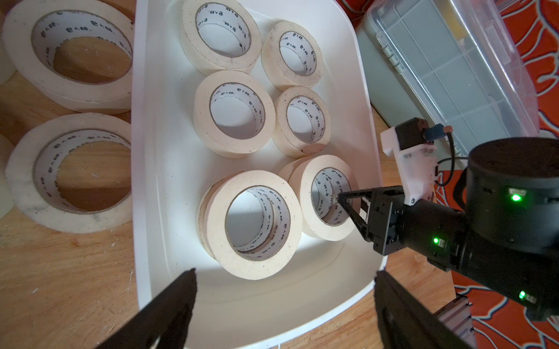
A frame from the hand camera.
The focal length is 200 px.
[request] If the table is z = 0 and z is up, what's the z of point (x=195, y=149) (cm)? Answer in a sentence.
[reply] Measured up from the table, point (x=195, y=149) is at 0.0 cm.
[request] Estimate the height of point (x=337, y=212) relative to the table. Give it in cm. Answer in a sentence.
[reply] Point (x=337, y=212) is 5.1 cm above the table.
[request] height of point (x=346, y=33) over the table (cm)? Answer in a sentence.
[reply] Measured up from the table, point (x=346, y=33) is at 7.6 cm.
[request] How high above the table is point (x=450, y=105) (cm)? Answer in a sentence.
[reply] Point (x=450, y=105) is 13.4 cm above the table.
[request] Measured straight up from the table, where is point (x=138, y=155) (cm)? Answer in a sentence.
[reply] Measured up from the table, point (x=138, y=155) is at 9.1 cm.
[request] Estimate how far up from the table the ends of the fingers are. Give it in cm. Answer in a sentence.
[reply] The tool tip's height over the table is 20.0 cm.
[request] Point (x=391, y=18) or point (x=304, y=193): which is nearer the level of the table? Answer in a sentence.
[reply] The one that's lower is point (x=304, y=193).
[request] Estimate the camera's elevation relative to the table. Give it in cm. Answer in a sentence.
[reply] The camera is 29.2 cm above the table.
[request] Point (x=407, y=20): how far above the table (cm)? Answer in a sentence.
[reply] Measured up from the table, point (x=407, y=20) is at 14.4 cm.
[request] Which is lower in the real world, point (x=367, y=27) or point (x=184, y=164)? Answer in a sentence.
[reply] The one that's lower is point (x=184, y=164).
